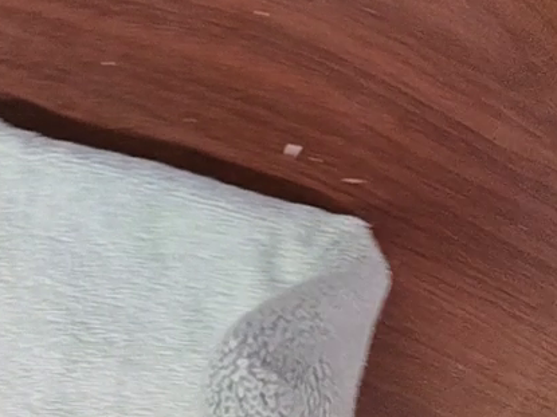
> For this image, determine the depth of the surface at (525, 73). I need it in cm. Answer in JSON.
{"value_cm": 15.7}
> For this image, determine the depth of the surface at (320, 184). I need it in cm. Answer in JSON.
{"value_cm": 15.6}
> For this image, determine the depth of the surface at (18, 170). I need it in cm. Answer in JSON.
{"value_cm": 13.9}
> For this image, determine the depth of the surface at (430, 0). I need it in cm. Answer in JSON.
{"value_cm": 15.2}
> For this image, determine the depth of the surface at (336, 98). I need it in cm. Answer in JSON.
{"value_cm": 15.3}
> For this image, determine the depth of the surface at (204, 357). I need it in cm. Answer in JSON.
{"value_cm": 15.4}
